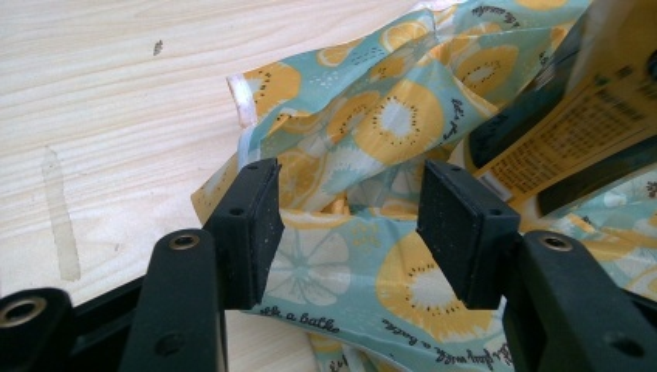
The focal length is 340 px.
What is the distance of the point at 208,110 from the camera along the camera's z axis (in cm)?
23.1

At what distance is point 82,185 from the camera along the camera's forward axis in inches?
7.78

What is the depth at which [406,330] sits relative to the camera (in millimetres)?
114

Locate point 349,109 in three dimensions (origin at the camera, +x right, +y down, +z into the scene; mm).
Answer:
(10, -36, 155)

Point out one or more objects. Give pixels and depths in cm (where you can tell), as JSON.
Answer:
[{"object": "bag", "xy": [364, 132], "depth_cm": 16.1}, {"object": "orange label", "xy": [578, 129]}]

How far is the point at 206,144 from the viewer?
0.219 meters

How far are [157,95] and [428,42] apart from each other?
18.0cm

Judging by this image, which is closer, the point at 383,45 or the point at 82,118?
the point at 383,45

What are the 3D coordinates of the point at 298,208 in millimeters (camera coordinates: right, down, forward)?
(-14, 10, 154)

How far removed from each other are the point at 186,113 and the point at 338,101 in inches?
5.10

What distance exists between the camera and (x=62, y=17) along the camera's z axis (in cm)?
25.0

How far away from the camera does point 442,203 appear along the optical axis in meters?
0.094

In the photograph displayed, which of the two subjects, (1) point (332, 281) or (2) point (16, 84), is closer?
(1) point (332, 281)

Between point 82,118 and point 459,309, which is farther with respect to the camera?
point 82,118

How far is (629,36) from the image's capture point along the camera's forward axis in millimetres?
94

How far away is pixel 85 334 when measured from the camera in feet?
0.205

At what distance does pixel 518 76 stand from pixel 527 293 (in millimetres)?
176

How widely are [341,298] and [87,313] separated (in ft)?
0.262
